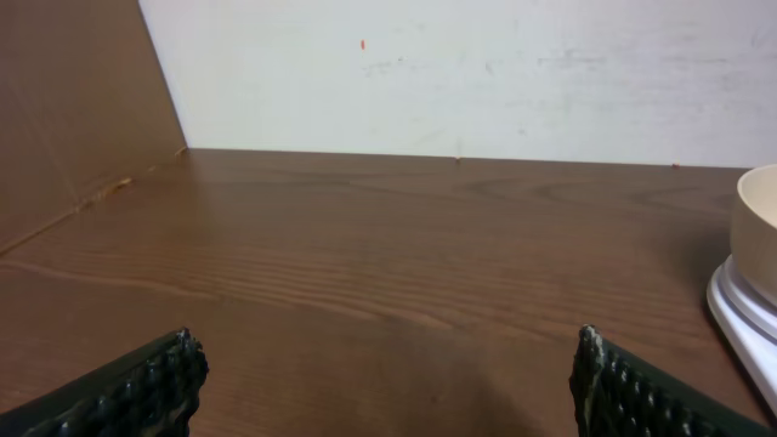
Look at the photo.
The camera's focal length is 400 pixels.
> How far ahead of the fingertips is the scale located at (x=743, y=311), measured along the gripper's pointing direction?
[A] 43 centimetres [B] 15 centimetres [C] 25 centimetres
B
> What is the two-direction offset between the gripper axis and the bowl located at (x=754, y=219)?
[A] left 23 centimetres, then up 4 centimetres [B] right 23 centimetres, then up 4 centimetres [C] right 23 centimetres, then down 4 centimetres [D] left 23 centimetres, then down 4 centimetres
C
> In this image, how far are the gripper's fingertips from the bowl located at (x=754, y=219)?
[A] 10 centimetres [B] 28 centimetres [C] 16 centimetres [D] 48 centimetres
B
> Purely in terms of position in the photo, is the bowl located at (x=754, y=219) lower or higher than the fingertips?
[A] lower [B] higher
B
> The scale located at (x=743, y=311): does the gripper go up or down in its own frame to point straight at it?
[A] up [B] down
B
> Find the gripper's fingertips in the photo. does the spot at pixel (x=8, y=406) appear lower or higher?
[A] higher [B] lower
B
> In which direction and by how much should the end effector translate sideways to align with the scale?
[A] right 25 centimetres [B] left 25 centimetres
A
